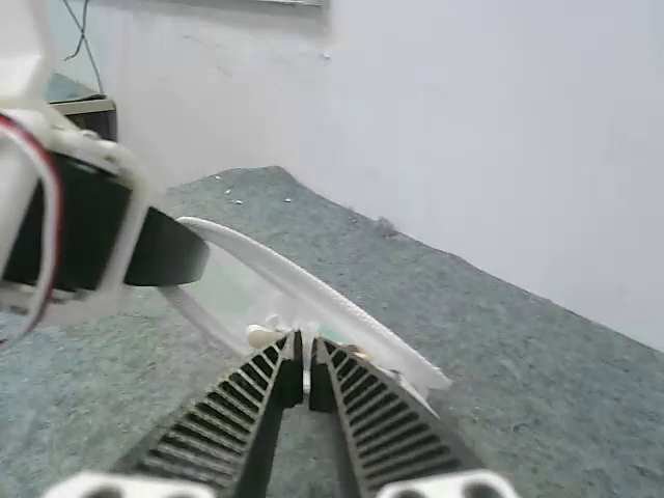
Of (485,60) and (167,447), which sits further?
(485,60)

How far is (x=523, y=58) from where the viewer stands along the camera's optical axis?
1.714 feet

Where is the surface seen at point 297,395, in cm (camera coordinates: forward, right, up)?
(12.5, -1.2, -3.9)

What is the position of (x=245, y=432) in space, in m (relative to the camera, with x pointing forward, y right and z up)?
(0.095, -0.019, -0.037)

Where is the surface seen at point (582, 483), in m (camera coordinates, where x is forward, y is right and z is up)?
(0.378, 0.195, -0.189)

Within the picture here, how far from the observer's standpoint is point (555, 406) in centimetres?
44.6

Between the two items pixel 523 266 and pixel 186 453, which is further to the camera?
pixel 523 266

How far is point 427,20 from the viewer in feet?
1.896

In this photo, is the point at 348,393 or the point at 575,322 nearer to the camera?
the point at 348,393

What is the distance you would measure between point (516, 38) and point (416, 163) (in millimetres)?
203

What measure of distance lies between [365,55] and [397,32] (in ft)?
0.198

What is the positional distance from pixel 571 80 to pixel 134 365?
0.522 m

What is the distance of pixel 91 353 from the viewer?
0.428m

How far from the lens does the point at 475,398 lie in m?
0.446

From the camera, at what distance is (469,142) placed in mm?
601

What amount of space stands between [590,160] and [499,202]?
4.65 inches

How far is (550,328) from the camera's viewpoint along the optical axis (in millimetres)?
543

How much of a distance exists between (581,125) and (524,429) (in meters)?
0.323

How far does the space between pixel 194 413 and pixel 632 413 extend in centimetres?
48.2

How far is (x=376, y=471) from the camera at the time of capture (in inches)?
3.33

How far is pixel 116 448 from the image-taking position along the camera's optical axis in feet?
1.119
